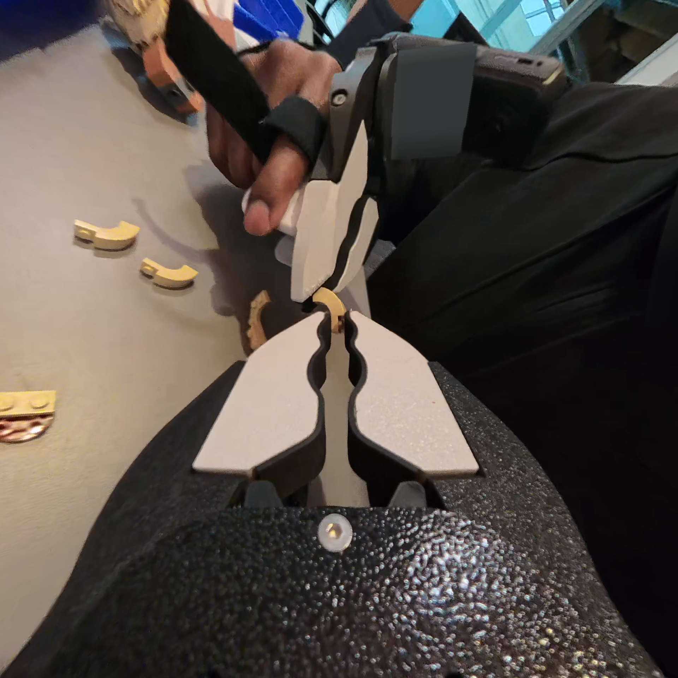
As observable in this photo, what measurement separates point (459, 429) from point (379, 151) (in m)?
0.158

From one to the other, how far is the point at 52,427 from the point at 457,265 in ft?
0.971

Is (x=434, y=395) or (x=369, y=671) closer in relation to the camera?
(x=369, y=671)

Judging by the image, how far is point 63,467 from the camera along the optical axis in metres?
0.101

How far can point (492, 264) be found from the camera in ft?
0.823

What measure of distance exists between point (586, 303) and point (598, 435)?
8.9cm

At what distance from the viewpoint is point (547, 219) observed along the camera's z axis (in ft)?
0.771

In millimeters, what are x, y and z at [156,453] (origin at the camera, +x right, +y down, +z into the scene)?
(-42, 27, 66)

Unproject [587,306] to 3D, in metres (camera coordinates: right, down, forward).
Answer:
(0.174, -0.023, 0.199)

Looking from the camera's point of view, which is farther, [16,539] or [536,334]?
[536,334]

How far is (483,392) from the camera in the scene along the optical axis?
9.07 inches

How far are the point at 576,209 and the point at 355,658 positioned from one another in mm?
300

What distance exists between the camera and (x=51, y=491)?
3.82 inches

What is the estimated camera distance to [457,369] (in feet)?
0.810

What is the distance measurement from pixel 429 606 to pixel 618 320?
0.228 metres

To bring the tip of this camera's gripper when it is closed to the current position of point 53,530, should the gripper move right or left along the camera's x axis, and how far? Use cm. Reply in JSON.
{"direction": "left", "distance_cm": 9.3}

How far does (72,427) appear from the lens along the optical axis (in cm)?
10.8

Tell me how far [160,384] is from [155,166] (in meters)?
0.155

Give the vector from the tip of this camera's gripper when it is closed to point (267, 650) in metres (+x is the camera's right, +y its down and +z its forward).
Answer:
(-0.009, 0.052, -0.105)

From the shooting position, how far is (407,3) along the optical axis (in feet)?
3.672

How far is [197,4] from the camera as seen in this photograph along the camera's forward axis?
0.209 meters

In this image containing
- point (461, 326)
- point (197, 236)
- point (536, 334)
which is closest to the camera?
point (197, 236)

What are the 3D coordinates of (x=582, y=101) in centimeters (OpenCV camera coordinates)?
(22.6, -22.1, 26.5)

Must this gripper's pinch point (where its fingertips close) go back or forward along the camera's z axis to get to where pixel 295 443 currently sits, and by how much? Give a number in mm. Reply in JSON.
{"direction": "back", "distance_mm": 75}

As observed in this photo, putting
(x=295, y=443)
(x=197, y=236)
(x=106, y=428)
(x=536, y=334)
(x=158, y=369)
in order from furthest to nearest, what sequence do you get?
1. (x=536, y=334)
2. (x=197, y=236)
3. (x=158, y=369)
4. (x=106, y=428)
5. (x=295, y=443)

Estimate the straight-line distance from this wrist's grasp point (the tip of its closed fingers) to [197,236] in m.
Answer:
0.118

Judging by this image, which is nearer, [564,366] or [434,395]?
[434,395]
